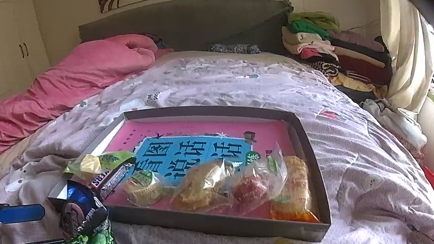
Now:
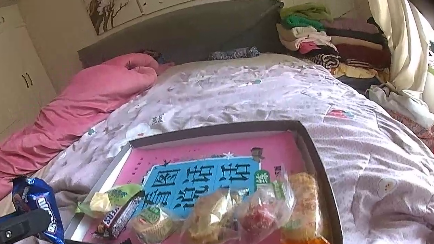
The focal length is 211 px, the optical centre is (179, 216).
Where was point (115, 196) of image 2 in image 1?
[106, 161]
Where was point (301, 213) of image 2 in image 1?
[290, 190]
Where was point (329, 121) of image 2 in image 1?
[322, 120]
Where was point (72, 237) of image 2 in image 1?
[58, 196]
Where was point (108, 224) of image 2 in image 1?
[96, 185]
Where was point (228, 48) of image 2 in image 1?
[229, 42]
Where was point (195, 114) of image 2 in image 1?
[190, 96]
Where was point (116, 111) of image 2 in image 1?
[110, 87]
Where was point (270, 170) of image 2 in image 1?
[261, 152]
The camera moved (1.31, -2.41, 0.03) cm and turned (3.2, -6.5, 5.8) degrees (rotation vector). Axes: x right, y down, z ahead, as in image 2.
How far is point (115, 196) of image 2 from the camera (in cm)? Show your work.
Match in image 1: (106, 161)
Lens distortion: too large to triangulate
Estimated depth ≈ 27.4 cm
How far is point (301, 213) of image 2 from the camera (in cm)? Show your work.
Match in image 1: (290, 190)
Lens distortion: too large to triangulate
Estimated depth ≈ 16.2 cm
